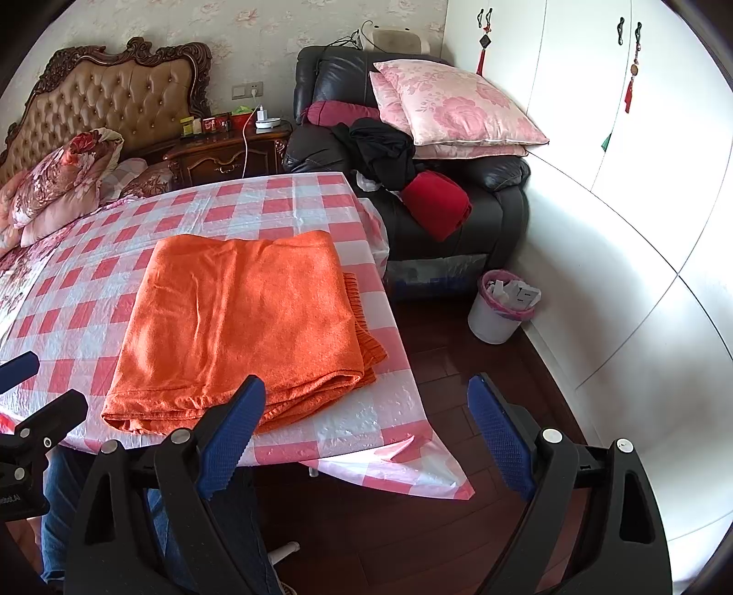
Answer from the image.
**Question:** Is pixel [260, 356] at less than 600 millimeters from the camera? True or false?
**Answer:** True

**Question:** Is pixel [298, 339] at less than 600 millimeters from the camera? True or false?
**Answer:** True

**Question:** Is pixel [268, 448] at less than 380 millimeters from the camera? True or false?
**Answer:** True

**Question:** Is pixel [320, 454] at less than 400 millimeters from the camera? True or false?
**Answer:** True

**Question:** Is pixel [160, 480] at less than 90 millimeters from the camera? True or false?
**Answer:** True

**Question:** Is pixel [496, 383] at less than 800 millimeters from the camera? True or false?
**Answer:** False

